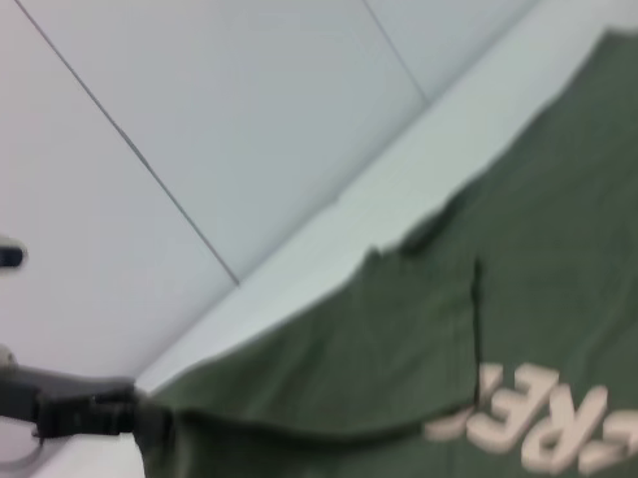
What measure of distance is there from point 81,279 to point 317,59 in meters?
0.408

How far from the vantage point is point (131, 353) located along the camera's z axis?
90.7 cm

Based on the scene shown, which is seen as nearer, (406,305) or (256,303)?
(406,305)

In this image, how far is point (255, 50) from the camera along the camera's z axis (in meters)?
0.983

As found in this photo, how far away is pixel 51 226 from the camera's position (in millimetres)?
866

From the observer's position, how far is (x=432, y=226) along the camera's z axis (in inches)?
26.57

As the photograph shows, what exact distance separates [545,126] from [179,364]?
0.447 meters

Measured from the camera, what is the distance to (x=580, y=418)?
0.392 m

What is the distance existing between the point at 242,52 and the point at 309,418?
0.564 m

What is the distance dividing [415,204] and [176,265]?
305 mm

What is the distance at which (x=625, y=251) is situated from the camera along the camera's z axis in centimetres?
48.4

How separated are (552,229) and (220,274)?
0.491 metres

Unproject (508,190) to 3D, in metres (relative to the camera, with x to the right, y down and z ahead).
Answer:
(0.165, -0.042, 0.678)

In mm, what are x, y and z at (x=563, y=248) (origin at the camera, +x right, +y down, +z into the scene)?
(167, 7, 534)

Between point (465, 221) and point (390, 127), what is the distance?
42.7 centimetres

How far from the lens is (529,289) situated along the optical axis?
516 millimetres

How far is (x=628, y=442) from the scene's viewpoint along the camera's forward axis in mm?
360

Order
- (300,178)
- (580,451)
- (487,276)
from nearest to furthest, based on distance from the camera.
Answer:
1. (580,451)
2. (487,276)
3. (300,178)

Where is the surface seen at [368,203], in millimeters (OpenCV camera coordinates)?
(57, -42, 911)

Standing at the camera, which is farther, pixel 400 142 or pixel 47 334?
pixel 400 142

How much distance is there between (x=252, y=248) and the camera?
3.211 feet

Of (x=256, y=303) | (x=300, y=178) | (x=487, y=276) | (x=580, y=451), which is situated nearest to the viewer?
(x=580, y=451)
